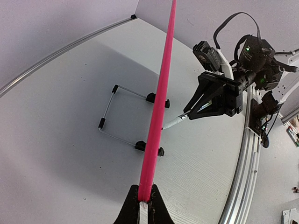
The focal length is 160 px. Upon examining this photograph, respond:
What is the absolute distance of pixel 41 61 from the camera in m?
0.448

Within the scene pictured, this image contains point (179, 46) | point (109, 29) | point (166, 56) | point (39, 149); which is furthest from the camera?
point (179, 46)

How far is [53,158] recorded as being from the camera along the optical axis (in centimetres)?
31.2

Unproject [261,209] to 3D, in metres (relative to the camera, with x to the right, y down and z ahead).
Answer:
(0.404, 0.349, 0.374)

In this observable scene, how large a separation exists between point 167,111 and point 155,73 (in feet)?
0.522

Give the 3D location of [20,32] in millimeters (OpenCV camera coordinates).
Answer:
(-357, -219, 318)

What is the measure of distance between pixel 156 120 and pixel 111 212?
0.315 meters

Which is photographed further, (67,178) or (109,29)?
(109,29)

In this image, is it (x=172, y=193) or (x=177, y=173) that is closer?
(x=172, y=193)

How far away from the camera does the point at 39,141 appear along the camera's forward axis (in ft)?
1.054

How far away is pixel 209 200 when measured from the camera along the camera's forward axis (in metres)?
0.361

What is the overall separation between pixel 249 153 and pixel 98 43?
0.707 metres

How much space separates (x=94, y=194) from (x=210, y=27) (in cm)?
79.8

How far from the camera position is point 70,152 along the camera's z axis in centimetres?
33.4

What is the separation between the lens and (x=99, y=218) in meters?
0.276

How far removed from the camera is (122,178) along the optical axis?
0.338 m

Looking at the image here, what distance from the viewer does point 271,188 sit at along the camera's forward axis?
0.430 m
